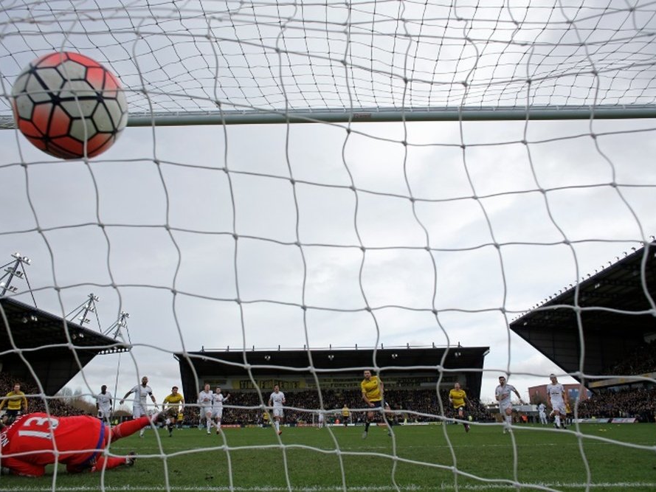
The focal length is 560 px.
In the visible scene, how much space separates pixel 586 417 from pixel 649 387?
17.1 feet

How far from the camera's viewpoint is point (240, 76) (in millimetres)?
4650

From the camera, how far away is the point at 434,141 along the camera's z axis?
12.5ft

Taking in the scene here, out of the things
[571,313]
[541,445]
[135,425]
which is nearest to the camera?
[135,425]

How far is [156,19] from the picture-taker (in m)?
4.01

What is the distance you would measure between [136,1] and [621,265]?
84.0 feet

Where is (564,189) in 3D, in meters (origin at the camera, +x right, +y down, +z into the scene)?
(1.42, -0.34, 3.38)

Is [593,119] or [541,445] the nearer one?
[593,119]

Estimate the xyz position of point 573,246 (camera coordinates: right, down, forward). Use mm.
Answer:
(1416, 0, 3239)

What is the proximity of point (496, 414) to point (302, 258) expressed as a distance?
1136 inches

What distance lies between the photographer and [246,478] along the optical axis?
4.46 meters

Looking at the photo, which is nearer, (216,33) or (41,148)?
(41,148)

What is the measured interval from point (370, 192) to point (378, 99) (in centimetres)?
153

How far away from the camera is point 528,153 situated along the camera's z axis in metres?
3.60

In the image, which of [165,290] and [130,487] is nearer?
[165,290]

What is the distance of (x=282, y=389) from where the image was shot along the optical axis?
38554mm

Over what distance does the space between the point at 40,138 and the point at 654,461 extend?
5962 millimetres

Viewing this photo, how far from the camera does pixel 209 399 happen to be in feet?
43.5

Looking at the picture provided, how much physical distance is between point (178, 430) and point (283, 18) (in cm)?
1714

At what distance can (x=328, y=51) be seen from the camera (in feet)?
14.0

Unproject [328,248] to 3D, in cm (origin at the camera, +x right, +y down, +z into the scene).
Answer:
(0, 2, 372)

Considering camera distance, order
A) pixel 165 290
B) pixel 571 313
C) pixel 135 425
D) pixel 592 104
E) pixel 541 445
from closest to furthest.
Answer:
pixel 165 290 < pixel 592 104 < pixel 135 425 < pixel 541 445 < pixel 571 313

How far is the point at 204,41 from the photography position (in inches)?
160
